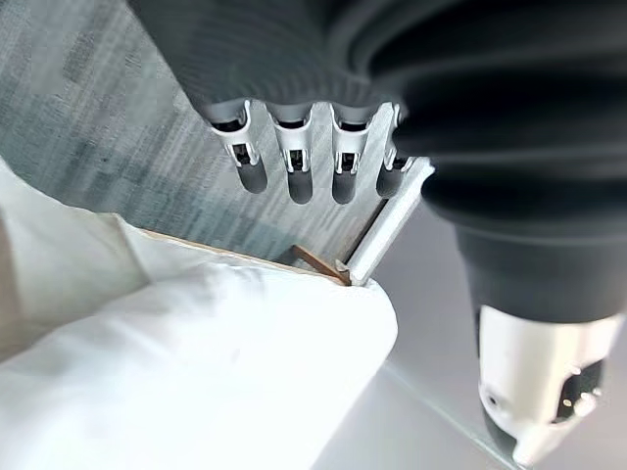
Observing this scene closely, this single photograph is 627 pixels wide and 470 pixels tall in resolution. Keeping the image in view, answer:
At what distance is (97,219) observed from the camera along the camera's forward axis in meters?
0.388

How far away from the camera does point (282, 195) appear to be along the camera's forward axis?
1068 mm

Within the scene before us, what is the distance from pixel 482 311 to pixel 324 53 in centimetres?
7.1

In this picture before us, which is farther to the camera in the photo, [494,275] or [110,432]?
[110,432]

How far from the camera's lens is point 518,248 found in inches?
2.43

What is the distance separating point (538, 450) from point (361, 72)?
0.107 metres

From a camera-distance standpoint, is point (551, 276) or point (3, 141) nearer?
point (551, 276)

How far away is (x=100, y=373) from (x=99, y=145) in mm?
590

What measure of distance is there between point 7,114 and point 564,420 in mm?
757

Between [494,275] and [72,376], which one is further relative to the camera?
[72,376]

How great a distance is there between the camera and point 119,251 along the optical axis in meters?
0.351

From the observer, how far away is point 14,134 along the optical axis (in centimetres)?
51.3

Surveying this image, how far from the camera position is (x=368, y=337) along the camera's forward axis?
0.737 meters

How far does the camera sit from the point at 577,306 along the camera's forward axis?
6.1 cm

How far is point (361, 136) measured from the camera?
0.136 metres

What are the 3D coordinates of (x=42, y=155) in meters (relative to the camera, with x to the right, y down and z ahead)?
(-0.505, -0.174, 0.556)

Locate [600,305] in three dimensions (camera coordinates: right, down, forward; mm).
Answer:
(56, 11, 61)

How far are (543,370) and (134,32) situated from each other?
2.478 feet

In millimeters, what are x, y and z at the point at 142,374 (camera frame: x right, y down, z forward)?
(-126, 88, 216)

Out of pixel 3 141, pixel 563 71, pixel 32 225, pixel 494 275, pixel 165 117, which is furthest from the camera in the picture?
pixel 165 117

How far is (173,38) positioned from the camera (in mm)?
69

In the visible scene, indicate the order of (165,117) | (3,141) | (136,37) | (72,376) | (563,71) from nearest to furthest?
1. (563,71)
2. (72,376)
3. (3,141)
4. (136,37)
5. (165,117)
